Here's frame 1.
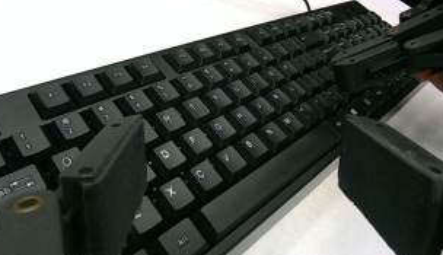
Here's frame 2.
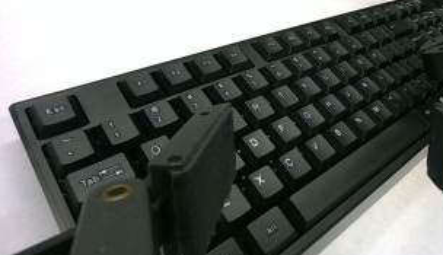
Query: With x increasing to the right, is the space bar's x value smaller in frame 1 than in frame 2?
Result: Yes
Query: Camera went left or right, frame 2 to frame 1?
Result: Right
